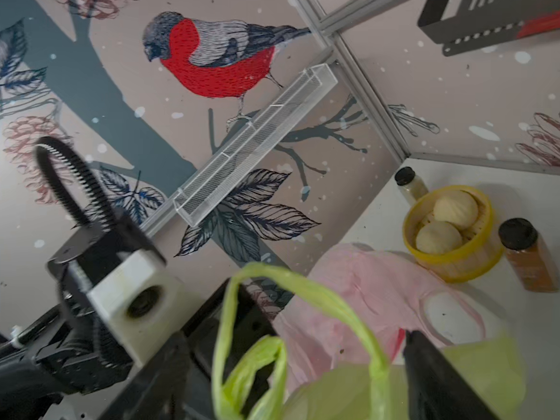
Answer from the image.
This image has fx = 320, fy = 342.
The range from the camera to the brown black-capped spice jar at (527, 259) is 43.4 centimeters.
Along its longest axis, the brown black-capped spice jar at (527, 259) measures 11.4 centimeters.
